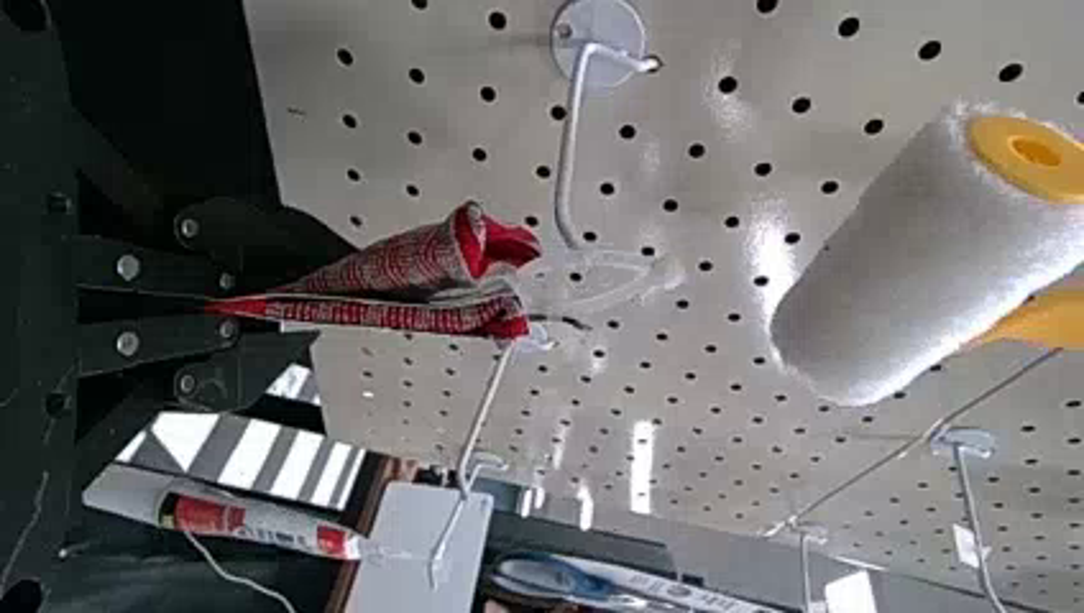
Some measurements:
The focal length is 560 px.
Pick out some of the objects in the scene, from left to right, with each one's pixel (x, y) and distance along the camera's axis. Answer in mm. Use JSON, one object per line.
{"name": "red white tube", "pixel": [164, 501], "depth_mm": 386}
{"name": "white metal hook", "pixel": [566, 167], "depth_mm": 152}
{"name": "white metal hook", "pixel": [806, 532], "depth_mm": 480}
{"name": "white metal hook", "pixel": [962, 443], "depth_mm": 340}
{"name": "white paint roller", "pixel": [983, 210], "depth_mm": 110}

